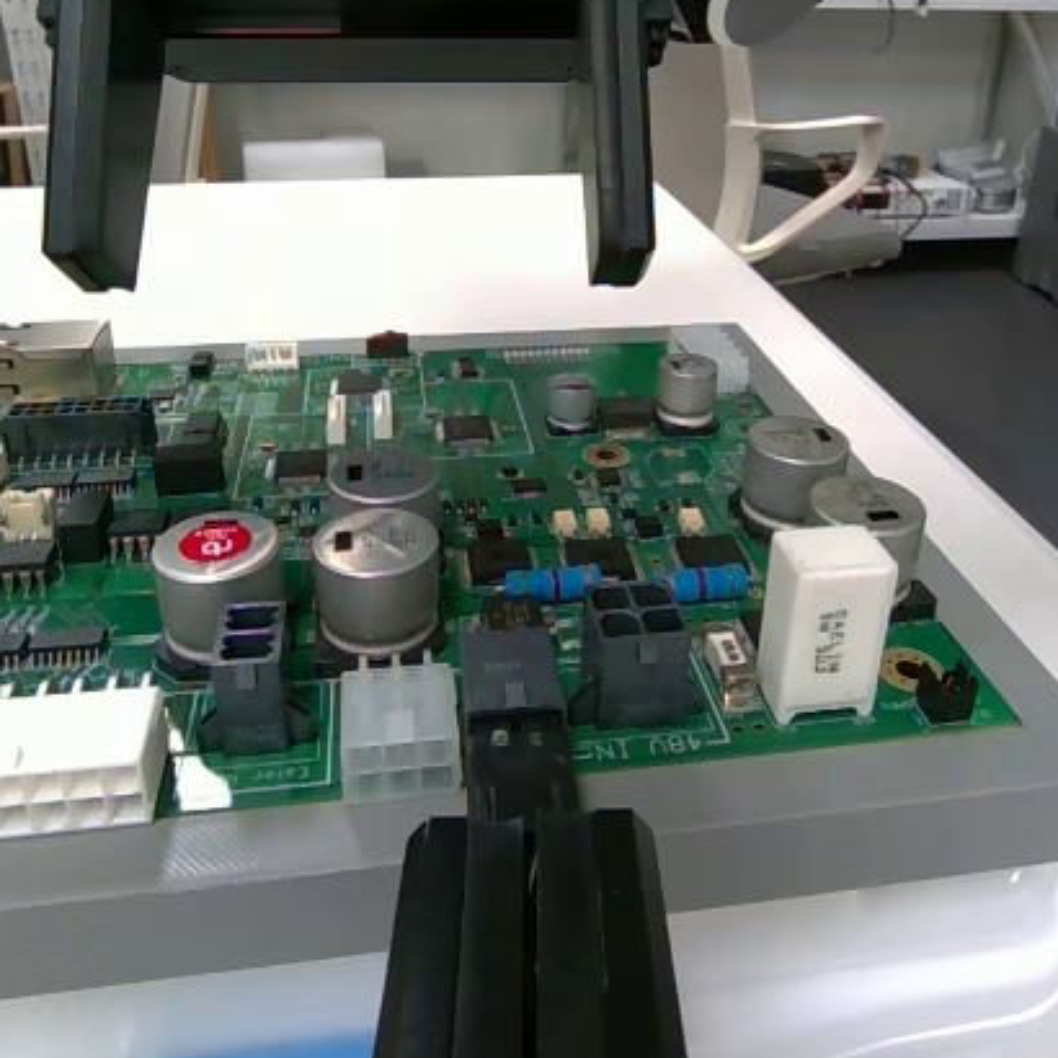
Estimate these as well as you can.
If the black four-pin socket slides right in the image, does the sideways gap between it and the white connector get smaller?
no
With the camera turned upside down around its lens axis, which side of the white connector would the black four-pin socket be on, left or right?
left
